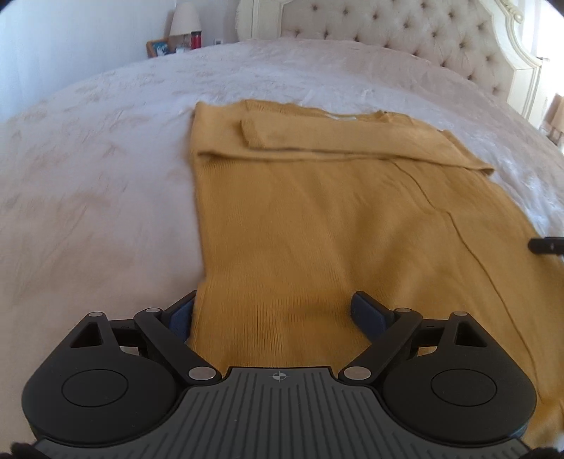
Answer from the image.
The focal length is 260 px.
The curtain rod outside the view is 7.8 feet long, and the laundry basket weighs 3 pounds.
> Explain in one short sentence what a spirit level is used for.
A spirit level shows whether a surface is horizontal or vertical.
> So how far away from us is the spot at (196, 39) in this picture? No need to be exact. Spell it out.
one hundred three centimetres
> What depth would a depth sensor at the camera report for the point at (385, 24)? No need to be exact. Spell it out.
eighty-five centimetres
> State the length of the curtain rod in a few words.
7.8 feet
> Could you estimate how far the spot at (317, 211) is from the camera? No need to be exact. Spell it out.
eighteen centimetres
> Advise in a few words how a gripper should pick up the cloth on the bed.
Pinch a raised fold, lift slowly
> What's the range from the camera to the point at (111, 201)? No need to be exact. Spell it out.
seventeen centimetres
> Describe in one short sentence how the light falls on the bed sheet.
Small bright patches of light dapple the sheet.
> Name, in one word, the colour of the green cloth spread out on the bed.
Tan
